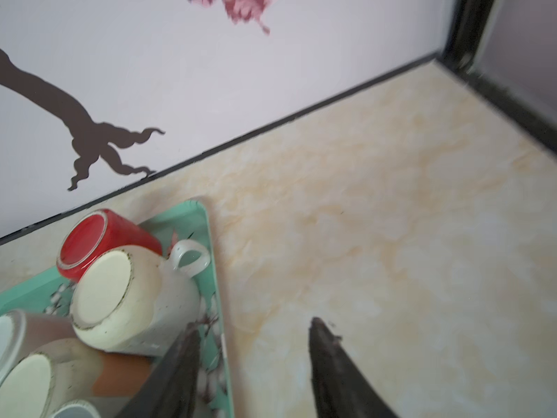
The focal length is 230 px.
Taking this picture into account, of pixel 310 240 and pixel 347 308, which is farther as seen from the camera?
pixel 310 240

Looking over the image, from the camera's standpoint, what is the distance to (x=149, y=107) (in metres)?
0.367

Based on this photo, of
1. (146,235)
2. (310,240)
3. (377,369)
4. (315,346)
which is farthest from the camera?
(146,235)

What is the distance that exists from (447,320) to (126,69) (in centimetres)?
47.1

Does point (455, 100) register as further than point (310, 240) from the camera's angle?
Yes

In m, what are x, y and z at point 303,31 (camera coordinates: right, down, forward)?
(0.035, -0.243, 0.337)

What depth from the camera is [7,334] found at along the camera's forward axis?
0.206m

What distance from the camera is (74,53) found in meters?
0.291

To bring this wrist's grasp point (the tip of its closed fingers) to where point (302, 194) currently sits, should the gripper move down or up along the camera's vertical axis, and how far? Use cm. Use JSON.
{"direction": "up", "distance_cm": 6.5}

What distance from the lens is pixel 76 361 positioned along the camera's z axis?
17.5 centimetres

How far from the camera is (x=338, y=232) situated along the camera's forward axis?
0.264 metres

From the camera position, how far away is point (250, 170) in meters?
0.346

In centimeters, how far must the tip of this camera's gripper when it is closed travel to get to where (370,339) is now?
15.5

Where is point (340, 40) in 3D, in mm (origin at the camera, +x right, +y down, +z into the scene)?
(92, -239, 357)

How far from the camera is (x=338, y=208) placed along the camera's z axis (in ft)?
0.911

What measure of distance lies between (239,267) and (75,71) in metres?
0.361

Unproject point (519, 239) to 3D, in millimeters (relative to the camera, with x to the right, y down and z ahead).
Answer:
(199, 23, 221)

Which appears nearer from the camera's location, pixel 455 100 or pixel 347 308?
pixel 347 308

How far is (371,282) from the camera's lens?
0.231 metres

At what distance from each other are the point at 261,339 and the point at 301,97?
0.351 metres

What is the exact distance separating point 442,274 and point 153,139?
45.1cm

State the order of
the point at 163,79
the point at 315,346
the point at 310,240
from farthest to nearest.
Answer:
the point at 163,79
the point at 310,240
the point at 315,346

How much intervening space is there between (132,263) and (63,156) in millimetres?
364

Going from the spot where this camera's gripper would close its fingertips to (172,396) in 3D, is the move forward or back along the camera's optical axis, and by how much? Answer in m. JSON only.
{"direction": "back", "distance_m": 0.032}

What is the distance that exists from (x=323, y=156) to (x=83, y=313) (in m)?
0.304

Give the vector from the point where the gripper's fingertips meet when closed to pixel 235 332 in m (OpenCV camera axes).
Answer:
(-0.034, 0.072, 0.146)

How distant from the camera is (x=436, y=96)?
0.318 m
